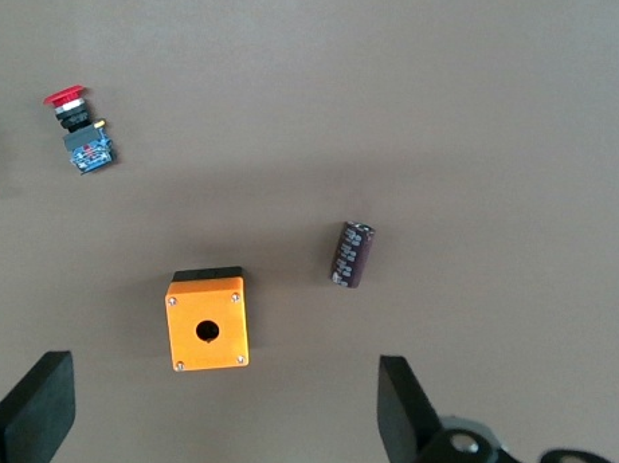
Is the gripper's horizontal pixel coordinate larger or smaller than the red cap at (66, 95)'s, when x is measured from the right edge of the camera image?
A. larger
B. smaller
Answer: B. smaller
Suppose a robot must pull the orange box at (206, 314), not push it, so it lines up with the image centre. Which side of the orange box at (206, 314) should the gripper hold, left or right?
A. left
B. right
Answer: B. right
